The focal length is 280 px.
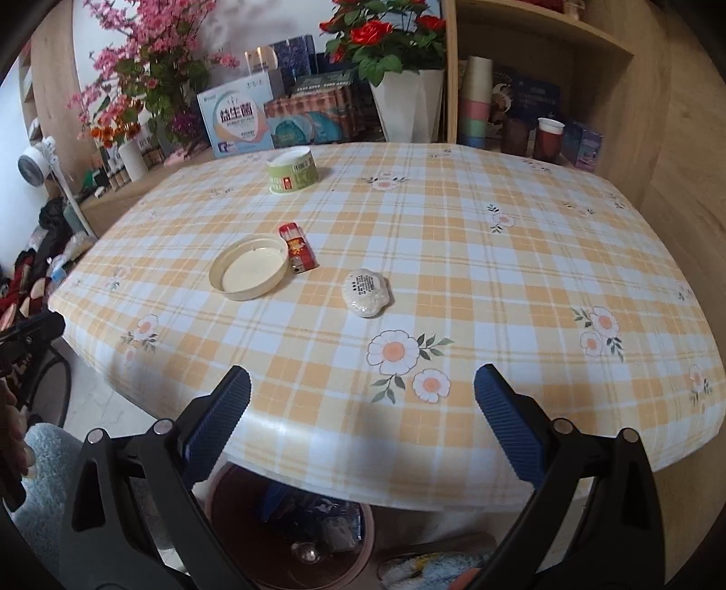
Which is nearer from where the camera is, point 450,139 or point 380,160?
point 380,160

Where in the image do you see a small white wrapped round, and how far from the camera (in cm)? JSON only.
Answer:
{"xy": [366, 292], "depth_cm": 23.3}

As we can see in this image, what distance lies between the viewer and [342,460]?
6.24 inches

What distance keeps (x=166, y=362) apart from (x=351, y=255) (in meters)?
0.218

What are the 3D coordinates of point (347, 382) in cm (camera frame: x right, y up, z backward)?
(-1.2, -6.6, -19.4)

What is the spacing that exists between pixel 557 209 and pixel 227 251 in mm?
455

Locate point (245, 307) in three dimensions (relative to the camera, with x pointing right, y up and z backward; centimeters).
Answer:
(-11.3, -1.6, -25.2)

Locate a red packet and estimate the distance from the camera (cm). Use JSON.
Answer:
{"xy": [297, 247], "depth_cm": 28.9}

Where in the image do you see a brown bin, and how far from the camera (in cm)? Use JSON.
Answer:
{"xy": [231, 503], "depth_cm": 33.6}

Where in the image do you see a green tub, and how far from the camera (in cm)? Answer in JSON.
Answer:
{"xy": [293, 169], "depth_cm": 38.2}

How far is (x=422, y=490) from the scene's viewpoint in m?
0.143

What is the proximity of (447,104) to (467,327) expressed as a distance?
49.9 centimetres

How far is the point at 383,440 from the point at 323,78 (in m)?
0.827

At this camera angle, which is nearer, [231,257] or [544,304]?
[544,304]

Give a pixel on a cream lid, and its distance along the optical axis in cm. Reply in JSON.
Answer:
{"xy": [249, 268], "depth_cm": 29.0}

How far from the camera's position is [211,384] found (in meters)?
0.196

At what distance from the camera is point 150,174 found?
2.869ft

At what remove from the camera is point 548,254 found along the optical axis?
0.877ft

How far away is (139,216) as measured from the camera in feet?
1.546

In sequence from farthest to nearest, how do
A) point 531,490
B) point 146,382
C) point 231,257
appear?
1. point 231,257
2. point 146,382
3. point 531,490

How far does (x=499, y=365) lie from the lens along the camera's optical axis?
0.190 m

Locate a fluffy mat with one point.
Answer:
(431, 567)

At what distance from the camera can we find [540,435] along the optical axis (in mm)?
61
